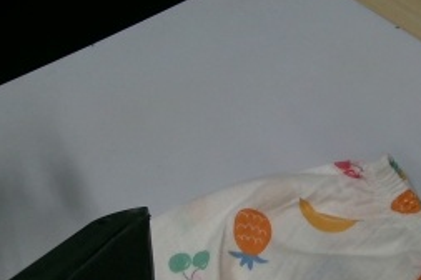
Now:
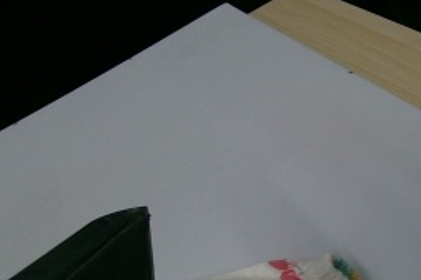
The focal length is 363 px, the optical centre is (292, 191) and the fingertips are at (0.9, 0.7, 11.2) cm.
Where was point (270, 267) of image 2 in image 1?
[335, 167]
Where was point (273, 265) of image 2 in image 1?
[338, 166]
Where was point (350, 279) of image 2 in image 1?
[399, 175]
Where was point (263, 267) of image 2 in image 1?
[330, 167]
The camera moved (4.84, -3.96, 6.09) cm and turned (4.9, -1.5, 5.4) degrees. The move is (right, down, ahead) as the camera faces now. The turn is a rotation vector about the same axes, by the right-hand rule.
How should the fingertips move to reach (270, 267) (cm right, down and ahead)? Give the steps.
In image 1: (335, 167)
Lens distortion: small
With the camera's turn undone = (335, 167) rotated by (-4.9, 1.5, -5.4) degrees = (344, 194)
Shift in x = 344 - 270 = 74 px
Pixels from centre = 344 - 292 = 52 px
Depth = (focal length * move right - pixels from centre * move ahead) / shift = (363 * 4.84 - 52 * 6.09) / 74 = (1756.92 - 316.68) / 74 = 1440.24 / 74 = 19.5 cm
Right of the camera = (x - centre x) * depth / focal length = (270 - 292) * 19.5 / 363 = -1.2 cm
Down from the camera = (y - centre y) * depth / focal length = (267 - 191) * 19.5 / 363 = 4.1 cm
From the fingertips = (right, down, depth) - fingertips = (-1.2, 4.1, 19.5) - (0.9, 0.7, 11.2) = (-2.1, 3.4, 8.3) cm
Is that point where the fingertips would close? no
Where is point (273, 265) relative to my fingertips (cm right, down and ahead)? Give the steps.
In image 1: (338, 166)
Lens distortion: small
With the camera's turn undone = (338, 166) rotated by (-4.9, 1.5, -5.4) degrees = (346, 192)
Shift in x = 346 - 273 = 73 px
Pixels from centre = 346 - 292 = 54 px
Depth = (focal length * move right - pixels from centre * move ahead) / shift = (363 * 4.84 - 54 * 6.09) / 73 = (1756.92 - 328.86) / 73 = 1428.06 / 73 = 19.6 cm
Right of the camera = (x - centre x) * depth / focal length = (273 - 292) * 19.6 / 363 = -1.0 cm
Down from the camera = (y - centre y) * depth / focal length = (265 - 191) * 19.6 / 363 = 4.0 cm
From the fingertips = (right, down, depth) - fingertips = (-1.0, 4.0, 19.6) - (0.9, 0.7, 11.2) = (-1.9, 3.3, 8.4) cm
Is that point where the fingertips would close? no
